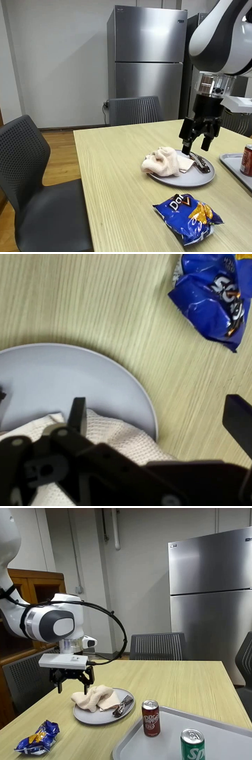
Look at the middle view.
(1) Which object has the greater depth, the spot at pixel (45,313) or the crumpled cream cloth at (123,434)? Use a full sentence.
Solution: Out of the spot at pixel (45,313) and the crumpled cream cloth at (123,434), the one further from the camera is the crumpled cream cloth at (123,434).
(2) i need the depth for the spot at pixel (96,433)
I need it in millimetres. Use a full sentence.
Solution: The photo places the spot at pixel (96,433) at a depth of 294 mm.
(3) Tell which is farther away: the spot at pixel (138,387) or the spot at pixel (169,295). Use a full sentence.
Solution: Checking the spot at pixel (138,387) against the spot at pixel (169,295), the farther from the camera turns out to be the spot at pixel (138,387).
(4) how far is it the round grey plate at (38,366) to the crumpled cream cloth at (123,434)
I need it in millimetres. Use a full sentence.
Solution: A string stretched from the round grey plate at (38,366) to the crumpled cream cloth at (123,434) would measure 128 mm.
